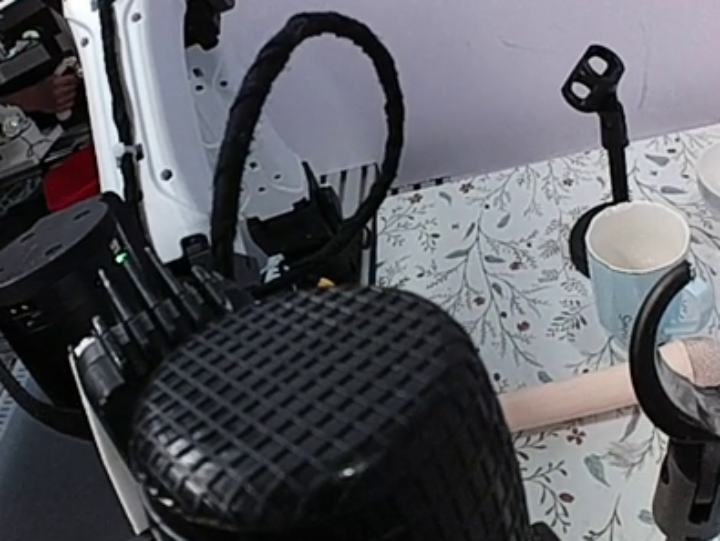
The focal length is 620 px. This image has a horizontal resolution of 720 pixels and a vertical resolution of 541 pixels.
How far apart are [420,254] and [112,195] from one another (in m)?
0.486

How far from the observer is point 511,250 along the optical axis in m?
0.638

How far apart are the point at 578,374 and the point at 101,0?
1.485 ft

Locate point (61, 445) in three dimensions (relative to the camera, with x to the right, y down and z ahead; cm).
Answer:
(-33.5, 19.9, 62.7)

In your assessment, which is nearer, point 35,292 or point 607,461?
point 35,292

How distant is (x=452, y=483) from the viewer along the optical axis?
0.202ft

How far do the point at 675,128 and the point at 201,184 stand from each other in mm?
711

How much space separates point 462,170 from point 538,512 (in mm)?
514

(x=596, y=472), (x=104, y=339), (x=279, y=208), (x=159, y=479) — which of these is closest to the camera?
(x=159, y=479)

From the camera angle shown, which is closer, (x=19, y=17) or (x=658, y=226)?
(x=658, y=226)

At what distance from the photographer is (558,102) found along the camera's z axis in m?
0.754

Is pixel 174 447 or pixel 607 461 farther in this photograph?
pixel 607 461

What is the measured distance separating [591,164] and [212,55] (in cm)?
47.5

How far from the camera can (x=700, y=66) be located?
69.6 centimetres

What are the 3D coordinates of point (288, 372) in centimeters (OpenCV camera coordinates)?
(-0.8, 1.1, 6.7)

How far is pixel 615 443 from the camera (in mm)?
446

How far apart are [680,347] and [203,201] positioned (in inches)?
14.31

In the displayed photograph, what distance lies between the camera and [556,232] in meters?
0.635

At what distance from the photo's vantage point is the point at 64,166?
104.3cm

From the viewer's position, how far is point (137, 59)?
29.3 centimetres

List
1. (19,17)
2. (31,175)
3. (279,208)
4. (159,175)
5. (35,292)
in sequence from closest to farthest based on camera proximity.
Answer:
(35,292)
(159,175)
(279,208)
(19,17)
(31,175)

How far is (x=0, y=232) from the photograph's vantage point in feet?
9.715

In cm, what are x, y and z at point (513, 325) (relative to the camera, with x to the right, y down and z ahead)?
(14.2, 5.1, 56.7)
